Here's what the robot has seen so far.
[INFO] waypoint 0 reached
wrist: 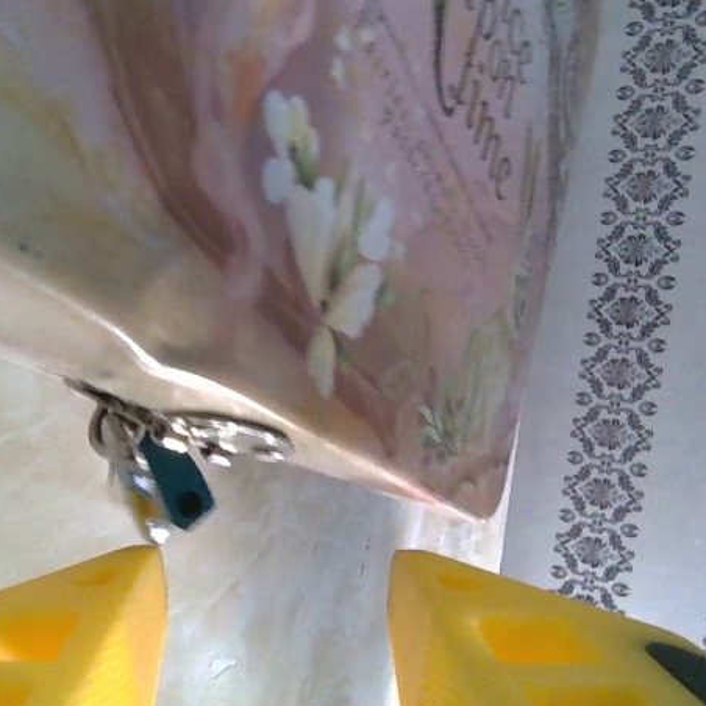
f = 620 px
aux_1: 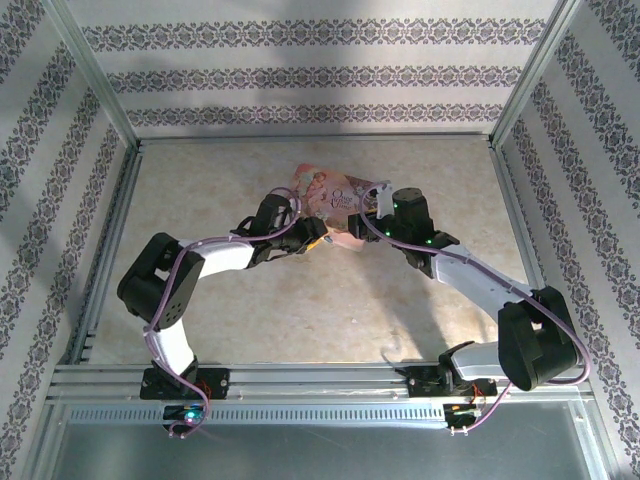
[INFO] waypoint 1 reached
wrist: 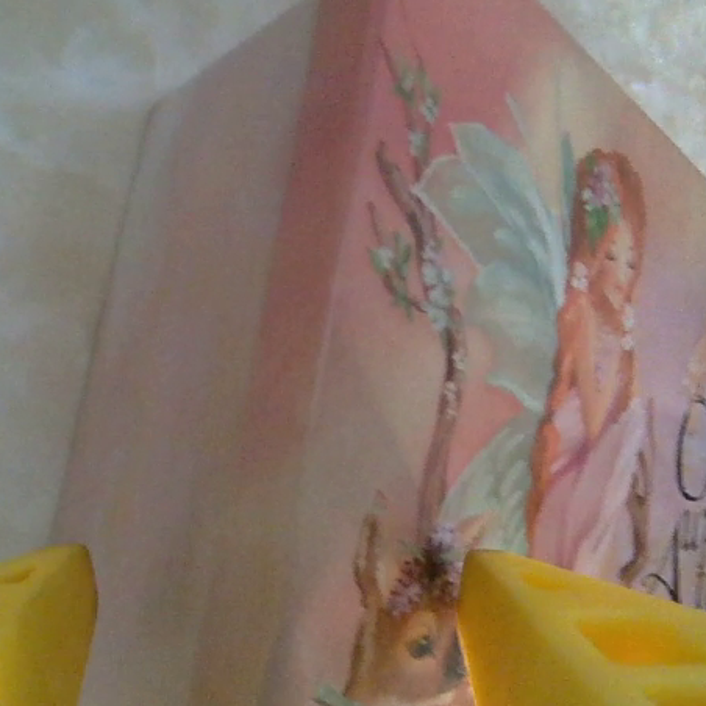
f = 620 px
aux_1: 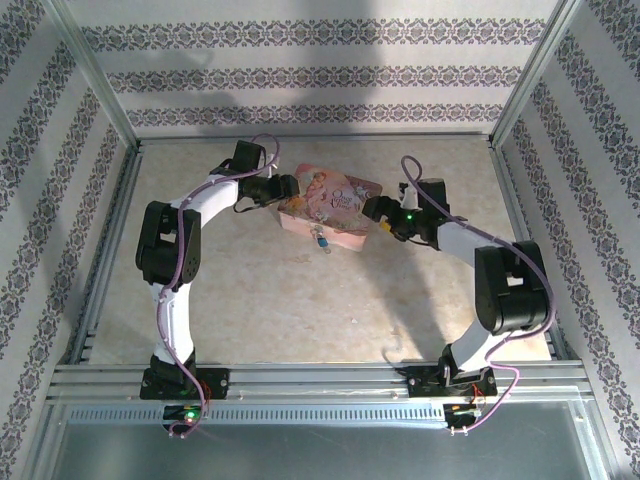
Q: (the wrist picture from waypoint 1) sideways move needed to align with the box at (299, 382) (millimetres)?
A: right: 3 mm
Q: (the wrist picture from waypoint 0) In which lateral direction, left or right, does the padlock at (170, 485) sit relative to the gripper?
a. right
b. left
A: b
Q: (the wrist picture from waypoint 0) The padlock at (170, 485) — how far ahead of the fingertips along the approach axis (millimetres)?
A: 15 mm
